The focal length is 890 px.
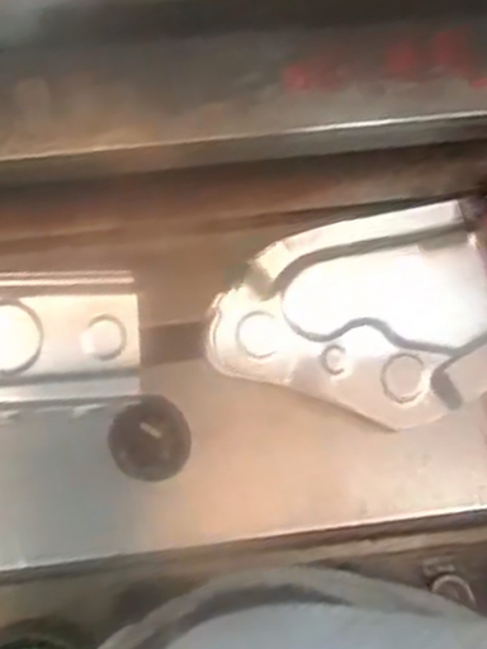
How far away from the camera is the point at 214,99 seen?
48.9cm

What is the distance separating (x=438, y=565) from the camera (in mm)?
660

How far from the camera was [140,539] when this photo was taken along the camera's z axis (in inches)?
22.84

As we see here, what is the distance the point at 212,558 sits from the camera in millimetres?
633

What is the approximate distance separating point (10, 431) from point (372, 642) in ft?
1.020

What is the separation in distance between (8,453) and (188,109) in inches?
9.50

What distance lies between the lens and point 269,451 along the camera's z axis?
1.989ft

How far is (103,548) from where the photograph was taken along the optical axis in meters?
0.572

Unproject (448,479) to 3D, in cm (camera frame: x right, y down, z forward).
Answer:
(12.7, 9.4, 61.3)

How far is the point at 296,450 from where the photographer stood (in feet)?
1.992

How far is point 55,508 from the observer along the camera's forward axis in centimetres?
56.5

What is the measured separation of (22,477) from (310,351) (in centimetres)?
19.5

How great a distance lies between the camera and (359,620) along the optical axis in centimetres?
32.2

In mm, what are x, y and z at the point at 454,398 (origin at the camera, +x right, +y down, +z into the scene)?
(133, 44, 612)

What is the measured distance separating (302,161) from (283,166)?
14 millimetres

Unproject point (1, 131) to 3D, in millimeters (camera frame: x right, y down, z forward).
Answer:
(-136, -108, 478)
